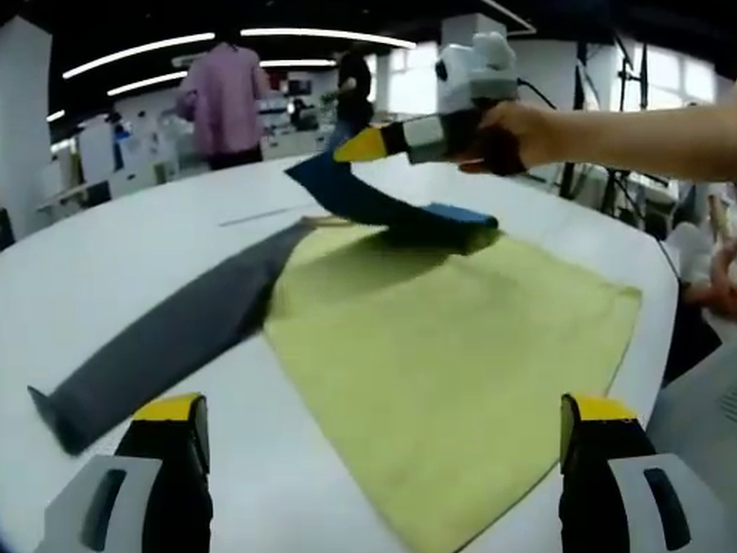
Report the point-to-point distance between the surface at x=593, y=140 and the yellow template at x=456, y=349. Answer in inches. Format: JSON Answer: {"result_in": 8.8}
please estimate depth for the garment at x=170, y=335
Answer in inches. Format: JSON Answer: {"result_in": 9.1}
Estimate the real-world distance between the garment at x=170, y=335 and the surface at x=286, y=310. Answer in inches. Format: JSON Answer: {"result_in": 4.5}
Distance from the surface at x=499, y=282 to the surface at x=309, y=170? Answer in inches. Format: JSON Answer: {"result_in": 8.9}
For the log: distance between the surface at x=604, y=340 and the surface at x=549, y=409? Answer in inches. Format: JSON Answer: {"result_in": 4.4}
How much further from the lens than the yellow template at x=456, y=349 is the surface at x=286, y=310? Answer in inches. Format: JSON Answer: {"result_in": 1.6}
